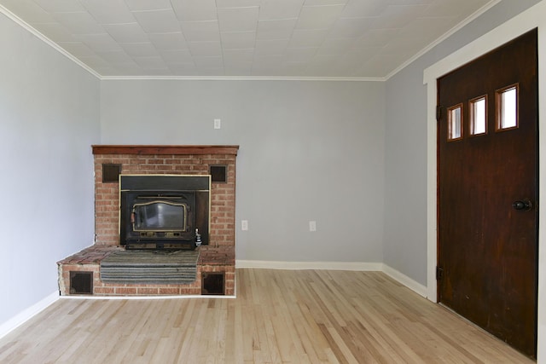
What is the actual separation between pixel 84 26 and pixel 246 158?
1907 mm

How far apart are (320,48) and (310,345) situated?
7.93 ft

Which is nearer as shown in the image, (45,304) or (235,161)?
(45,304)

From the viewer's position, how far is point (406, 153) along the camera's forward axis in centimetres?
301

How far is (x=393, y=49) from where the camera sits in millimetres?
2729

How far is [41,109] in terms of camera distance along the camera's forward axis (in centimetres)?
239

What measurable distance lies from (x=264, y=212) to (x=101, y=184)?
72.2 inches

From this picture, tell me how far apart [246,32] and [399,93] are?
5.83 feet

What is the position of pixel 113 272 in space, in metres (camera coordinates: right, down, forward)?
(-1.44, 0.81, 2.65)

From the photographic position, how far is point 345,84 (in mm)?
3482

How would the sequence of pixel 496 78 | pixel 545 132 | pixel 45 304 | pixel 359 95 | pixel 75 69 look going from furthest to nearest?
pixel 359 95, pixel 75 69, pixel 45 304, pixel 496 78, pixel 545 132

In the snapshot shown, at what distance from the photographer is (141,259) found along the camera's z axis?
2.76 metres

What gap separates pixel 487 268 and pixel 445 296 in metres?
0.55

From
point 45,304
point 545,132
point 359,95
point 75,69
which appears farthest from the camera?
point 359,95

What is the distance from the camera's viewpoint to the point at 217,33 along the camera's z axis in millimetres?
2402

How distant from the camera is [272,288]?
113 inches

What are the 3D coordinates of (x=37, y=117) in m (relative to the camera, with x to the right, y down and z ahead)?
(-1.88, -0.52, 2.36)

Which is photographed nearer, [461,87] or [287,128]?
[461,87]

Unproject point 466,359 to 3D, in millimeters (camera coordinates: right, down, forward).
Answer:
(1150, 1056, 1751)

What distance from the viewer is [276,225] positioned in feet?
11.5

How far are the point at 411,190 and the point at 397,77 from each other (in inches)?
49.3

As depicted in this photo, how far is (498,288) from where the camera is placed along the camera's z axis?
1956 millimetres

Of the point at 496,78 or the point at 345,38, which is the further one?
the point at 345,38
